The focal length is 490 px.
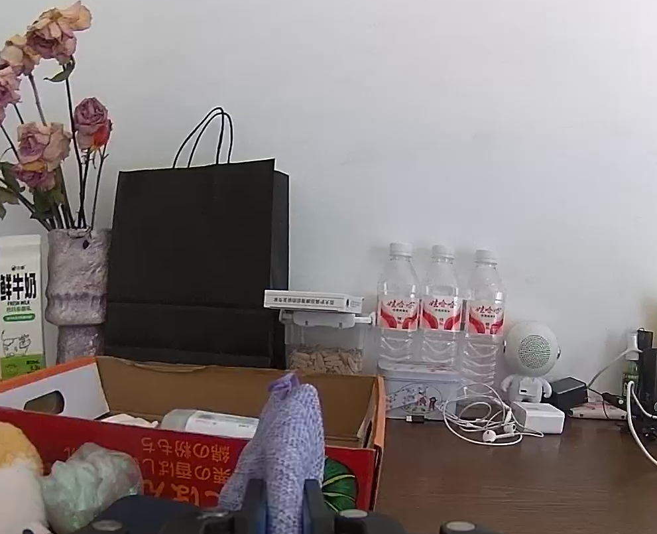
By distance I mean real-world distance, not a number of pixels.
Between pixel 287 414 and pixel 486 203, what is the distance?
65.9 cm

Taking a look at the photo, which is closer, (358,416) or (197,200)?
(358,416)

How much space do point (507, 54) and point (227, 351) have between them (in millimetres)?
659

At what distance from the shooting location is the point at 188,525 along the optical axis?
0.266 ft

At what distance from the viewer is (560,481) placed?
39.5 centimetres

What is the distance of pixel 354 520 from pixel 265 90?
779mm

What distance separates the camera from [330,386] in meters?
0.49

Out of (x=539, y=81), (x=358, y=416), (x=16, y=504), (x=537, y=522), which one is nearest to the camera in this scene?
(x=16, y=504)

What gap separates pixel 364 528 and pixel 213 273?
1.957 ft

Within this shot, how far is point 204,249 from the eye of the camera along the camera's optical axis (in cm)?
66.3

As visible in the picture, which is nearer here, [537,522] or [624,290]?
[537,522]

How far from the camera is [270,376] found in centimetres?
49.8

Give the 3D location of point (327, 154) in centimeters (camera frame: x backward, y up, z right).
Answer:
(-76.3, 17.8, 0.0)

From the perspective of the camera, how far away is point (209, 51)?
31.27 inches

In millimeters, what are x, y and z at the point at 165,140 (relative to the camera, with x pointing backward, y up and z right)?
(-794, 225, -269)

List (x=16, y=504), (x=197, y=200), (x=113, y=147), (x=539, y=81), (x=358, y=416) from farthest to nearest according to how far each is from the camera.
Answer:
(x=113, y=147) > (x=539, y=81) > (x=197, y=200) > (x=358, y=416) > (x=16, y=504)

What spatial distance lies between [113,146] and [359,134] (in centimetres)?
42.4

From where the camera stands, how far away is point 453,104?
74.7cm

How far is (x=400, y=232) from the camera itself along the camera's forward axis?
2.444ft

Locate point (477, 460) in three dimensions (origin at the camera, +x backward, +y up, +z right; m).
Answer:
(-0.452, -0.187, 0.154)

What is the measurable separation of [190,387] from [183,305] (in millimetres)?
179

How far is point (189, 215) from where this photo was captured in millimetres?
672

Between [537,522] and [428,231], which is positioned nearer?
[537,522]
